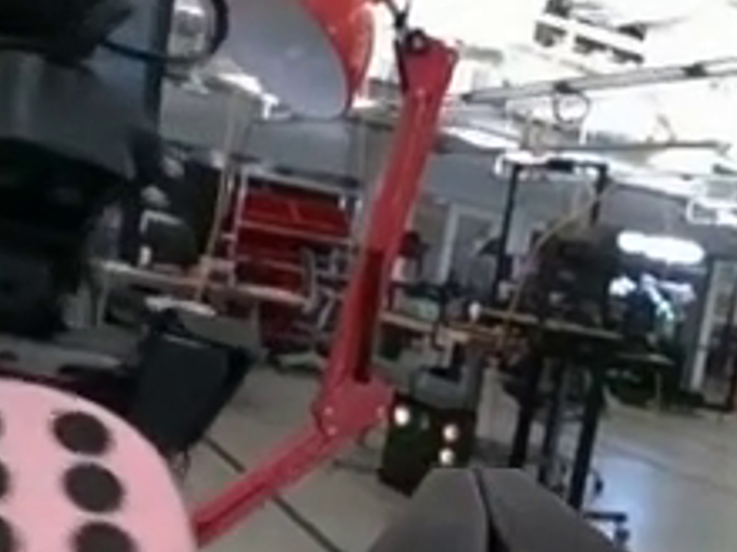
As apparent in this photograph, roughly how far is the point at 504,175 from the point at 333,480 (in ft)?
7.372

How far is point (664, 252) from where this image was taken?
6.654 m

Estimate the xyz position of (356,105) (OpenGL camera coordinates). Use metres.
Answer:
(-0.007, 0.100, -0.653)

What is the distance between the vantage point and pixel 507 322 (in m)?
5.138

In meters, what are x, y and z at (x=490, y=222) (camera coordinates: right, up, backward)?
(0.706, 0.303, -6.329)

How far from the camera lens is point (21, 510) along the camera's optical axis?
0.253 metres

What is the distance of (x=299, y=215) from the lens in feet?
19.429

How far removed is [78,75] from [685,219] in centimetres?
666.9

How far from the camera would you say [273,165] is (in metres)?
5.906

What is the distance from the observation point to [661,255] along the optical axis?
6.648 m

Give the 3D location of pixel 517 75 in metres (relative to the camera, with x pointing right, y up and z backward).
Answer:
(0.855, 1.146, -6.318)

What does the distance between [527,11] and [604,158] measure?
1.039 metres

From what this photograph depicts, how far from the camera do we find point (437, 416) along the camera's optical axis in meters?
5.095

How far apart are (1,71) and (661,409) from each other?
6.930 meters

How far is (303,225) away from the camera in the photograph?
593.1 centimetres

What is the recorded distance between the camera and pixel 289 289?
592.9cm
